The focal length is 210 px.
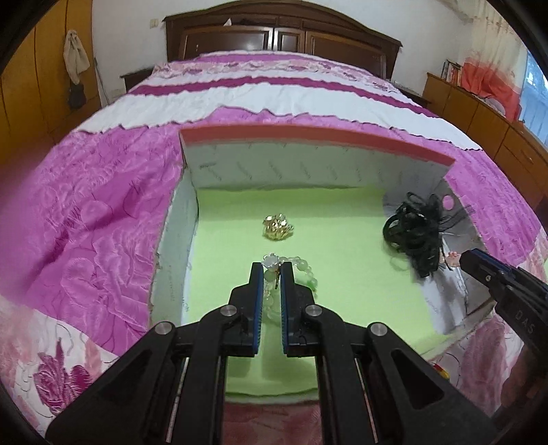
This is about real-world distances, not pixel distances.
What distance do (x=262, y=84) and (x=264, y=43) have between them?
1151mm

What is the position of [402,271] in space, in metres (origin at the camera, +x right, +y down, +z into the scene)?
(0.121, 0.049, 0.161)

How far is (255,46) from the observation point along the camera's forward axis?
1219 mm

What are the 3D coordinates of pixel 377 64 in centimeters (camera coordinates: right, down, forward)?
(93.2, -134.1, 128.2)

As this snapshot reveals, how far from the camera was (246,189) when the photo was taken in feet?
0.612

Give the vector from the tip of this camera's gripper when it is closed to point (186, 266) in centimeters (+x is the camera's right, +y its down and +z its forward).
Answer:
(-6.7, 0.3, 2.3)

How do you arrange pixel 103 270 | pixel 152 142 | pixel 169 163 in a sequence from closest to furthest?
pixel 103 270
pixel 169 163
pixel 152 142

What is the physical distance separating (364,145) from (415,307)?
0.147m

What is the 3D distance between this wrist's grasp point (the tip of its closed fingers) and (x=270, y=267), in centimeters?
0.6

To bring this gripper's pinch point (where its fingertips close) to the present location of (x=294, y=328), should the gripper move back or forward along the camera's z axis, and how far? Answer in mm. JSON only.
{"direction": "back", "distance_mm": 58}

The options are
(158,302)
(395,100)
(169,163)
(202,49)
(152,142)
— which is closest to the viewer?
(158,302)

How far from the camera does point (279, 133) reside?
146 millimetres

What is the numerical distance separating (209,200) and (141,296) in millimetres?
104

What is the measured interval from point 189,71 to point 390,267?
116.3 cm

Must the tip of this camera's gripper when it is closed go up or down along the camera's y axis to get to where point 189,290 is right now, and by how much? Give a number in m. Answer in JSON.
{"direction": "down", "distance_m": 0.019}

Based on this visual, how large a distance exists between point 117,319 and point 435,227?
0.905 feet

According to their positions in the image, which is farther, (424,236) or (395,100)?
(395,100)

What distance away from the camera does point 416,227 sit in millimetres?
158

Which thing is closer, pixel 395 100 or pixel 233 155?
pixel 233 155

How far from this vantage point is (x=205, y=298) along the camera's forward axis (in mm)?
141

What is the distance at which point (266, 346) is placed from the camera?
0.392 feet

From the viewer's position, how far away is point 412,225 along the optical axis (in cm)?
16.1

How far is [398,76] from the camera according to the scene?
1421 millimetres

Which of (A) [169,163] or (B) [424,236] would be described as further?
(A) [169,163]

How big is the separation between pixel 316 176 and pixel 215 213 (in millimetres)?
98

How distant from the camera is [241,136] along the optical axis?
145mm

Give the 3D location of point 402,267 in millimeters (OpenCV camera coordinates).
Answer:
(123, 45, 164)
